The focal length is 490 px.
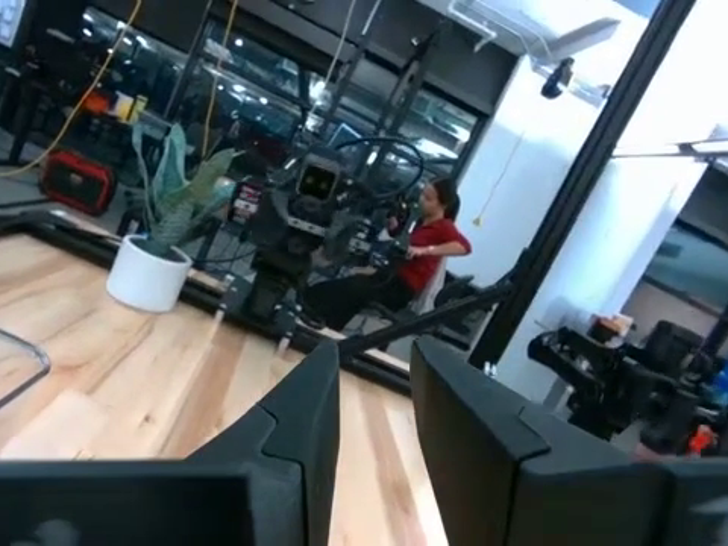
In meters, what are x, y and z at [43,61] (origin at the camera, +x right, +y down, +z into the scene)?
(-2.546, -1.679, 3.701)

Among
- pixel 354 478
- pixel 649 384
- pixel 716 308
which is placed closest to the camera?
pixel 354 478

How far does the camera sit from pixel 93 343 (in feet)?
1.62

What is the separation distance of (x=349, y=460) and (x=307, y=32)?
407.3cm

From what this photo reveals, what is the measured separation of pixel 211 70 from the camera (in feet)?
12.72

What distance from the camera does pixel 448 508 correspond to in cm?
8.3

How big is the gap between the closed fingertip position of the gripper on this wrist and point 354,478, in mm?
436

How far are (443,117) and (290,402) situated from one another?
4.52m

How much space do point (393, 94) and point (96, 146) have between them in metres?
2.50

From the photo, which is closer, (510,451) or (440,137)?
(510,451)

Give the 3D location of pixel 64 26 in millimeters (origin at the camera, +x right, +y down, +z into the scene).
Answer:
(-2363, -1944, 3692)

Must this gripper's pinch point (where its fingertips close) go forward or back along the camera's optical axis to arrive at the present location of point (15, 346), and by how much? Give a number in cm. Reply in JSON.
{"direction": "forward", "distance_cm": 31.6}

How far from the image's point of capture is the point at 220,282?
824 mm

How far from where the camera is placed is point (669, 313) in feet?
13.89

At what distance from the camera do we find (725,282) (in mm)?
4152

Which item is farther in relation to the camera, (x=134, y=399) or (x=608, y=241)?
(x=608, y=241)

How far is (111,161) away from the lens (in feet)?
12.60

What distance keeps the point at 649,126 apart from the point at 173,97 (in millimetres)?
3733

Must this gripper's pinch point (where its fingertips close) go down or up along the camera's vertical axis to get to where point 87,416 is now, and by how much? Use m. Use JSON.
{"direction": "down", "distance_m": 0.099}

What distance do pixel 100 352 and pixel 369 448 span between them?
31.7 centimetres

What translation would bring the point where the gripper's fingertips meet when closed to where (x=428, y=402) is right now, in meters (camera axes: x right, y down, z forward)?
(0.009, 0.004, -0.019)

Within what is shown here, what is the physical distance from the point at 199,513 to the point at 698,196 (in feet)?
16.30

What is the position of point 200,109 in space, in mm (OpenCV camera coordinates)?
(-1330, -1324, 3906)

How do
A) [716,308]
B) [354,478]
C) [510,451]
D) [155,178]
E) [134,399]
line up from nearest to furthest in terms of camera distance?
1. [510,451]
2. [134,399]
3. [354,478]
4. [155,178]
5. [716,308]

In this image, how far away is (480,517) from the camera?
70 millimetres

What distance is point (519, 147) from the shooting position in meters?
4.33

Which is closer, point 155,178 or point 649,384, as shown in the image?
point 155,178
